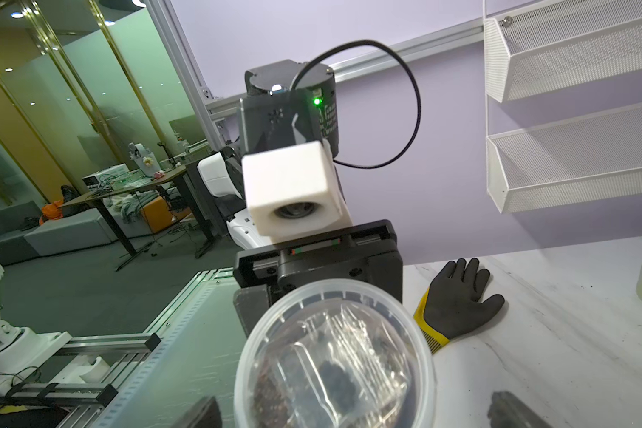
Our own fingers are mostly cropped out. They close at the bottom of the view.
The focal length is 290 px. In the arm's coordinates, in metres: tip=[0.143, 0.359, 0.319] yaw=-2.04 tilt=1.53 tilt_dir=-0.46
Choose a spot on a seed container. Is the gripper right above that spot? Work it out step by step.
Seed container: pixel (334, 395)
Spot straight below the gripper: (354, 409)
Gap right in the picture ≈ -0.006 m
Gap up in the picture ≈ 0.004 m
Picture right, in the arm's axes = (cos(yaw), sin(yaw)) = (cos(-2.04), sin(-2.04)) = (-0.452, -0.892)
Picture up, in the arm's axes = (-sin(yaw), cos(yaw)) = (0.892, -0.452)
Move = gap right · picture right + gap up · picture up = -0.006 · (-0.452, -0.892) + 0.004 · (0.892, -0.452) = (0.006, 0.004) m
New position = tip + move = (0.143, 0.359) + (0.006, 0.004) = (0.149, 0.363) m
Length of the move = √(0.006² + 0.004²) = 0.007 m
Lined up (within 0.02 m)? 0.007 < 0.02, so yes
